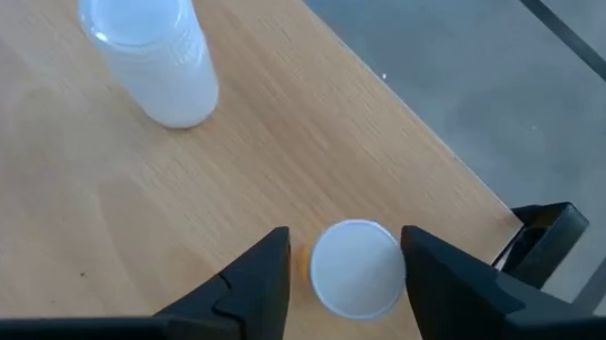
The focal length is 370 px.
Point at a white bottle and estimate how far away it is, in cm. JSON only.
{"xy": [141, 25], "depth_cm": 10.5}
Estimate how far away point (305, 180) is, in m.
0.163
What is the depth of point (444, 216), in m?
0.168
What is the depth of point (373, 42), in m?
1.305
